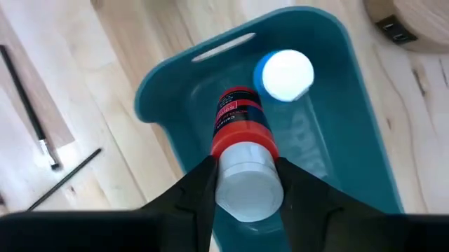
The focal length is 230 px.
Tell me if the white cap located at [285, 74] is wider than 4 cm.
no

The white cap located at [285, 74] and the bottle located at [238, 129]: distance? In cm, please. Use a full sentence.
distance from the white cap located at [285, 74] to the bottle located at [238, 129] is roughly 4 cm

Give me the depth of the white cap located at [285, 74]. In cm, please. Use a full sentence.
Along the camera's viewing axis, the white cap located at [285, 74] is 11 cm out.

